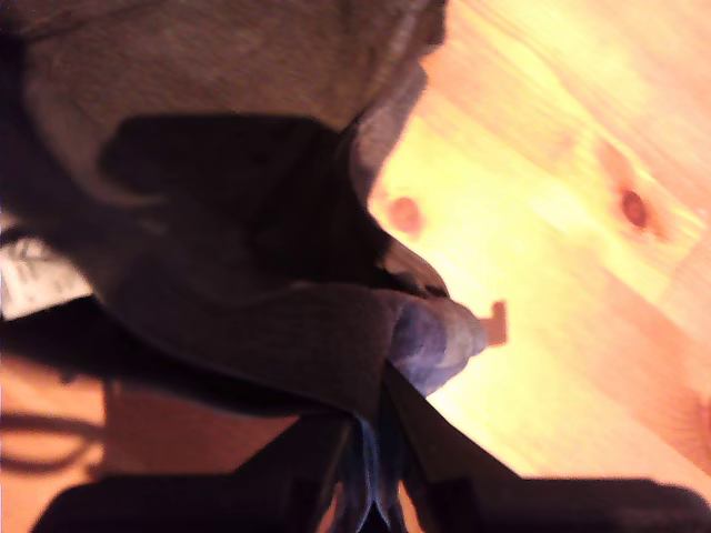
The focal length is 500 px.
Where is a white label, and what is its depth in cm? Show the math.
Position in the image: (33, 278)
Edges: (26, 239), (48, 306)
Size in the image = √((48 − 26)² + (306 − 239)²) = 71 px
Real size ≈ 2.6 cm
Depth = focal length × real size ÷ size in the image = 500 × 2.6 ÷ 71 = 18.3 cm
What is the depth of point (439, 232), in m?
0.224
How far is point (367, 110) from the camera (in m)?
0.211
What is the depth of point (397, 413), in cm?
9.9
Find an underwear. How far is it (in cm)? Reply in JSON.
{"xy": [221, 221], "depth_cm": 20.1}
